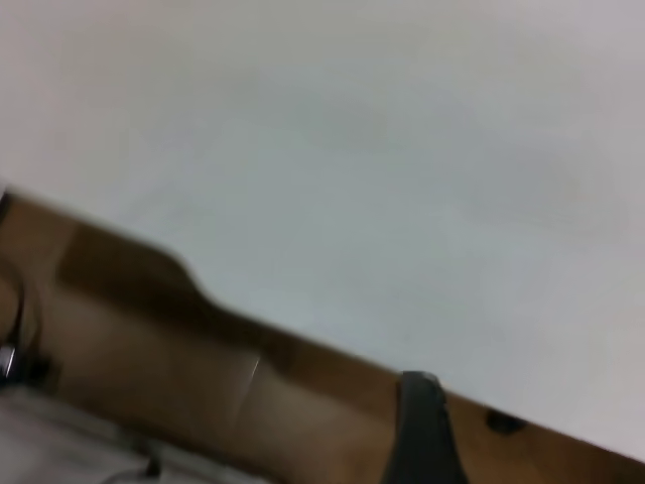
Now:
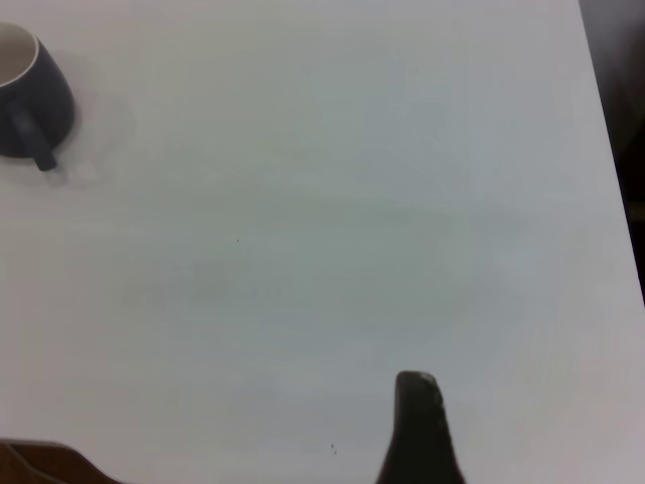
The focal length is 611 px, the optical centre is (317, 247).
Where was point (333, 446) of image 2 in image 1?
[415, 327]
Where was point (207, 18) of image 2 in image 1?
out of view
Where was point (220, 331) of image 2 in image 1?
[337, 189]
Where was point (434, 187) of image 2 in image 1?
[604, 95]
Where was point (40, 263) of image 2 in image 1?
[183, 73]
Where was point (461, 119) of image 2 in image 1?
out of view
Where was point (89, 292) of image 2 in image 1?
[222, 116]
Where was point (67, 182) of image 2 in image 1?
out of view
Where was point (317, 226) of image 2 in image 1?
[463, 106]
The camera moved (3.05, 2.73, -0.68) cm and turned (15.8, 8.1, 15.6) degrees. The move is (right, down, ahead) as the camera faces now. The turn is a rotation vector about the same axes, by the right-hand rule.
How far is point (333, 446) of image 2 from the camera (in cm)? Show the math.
Match in image 1: (415, 327)
Lens distortion: small
Without the rotation = (415, 327) rotated by (-15.8, -8.1, -15.6) degrees = (375, 485)
Disparity in x = 375 - 333 = 42 px
Pixels from centre = 375 - 317 = 58 px
Depth = (focal length * move right - pixels from centre * move ahead) / disparity = (611 * 3.05 - 58 * (-0.68)) / 42 = (1863.55 - (-39.44)) / 42 = 1902.99 / 42 = 45.3 cm
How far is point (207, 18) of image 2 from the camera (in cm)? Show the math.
Match in image 1: out of view, so can't triangulate
Estimated depth ≈ 66.3 cm
